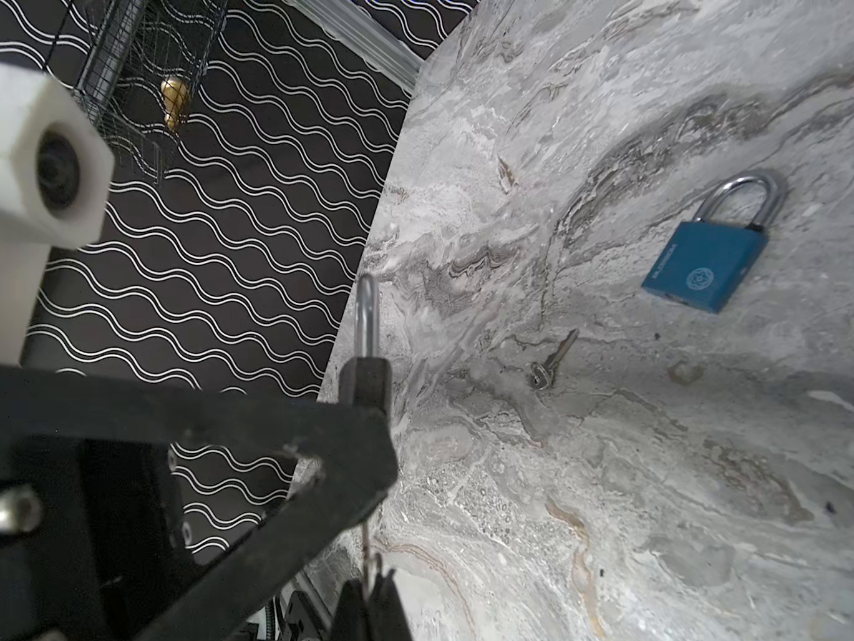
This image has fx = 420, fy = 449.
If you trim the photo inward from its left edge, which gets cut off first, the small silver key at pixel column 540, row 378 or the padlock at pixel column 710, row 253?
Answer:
the small silver key
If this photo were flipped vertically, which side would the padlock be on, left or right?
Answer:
right
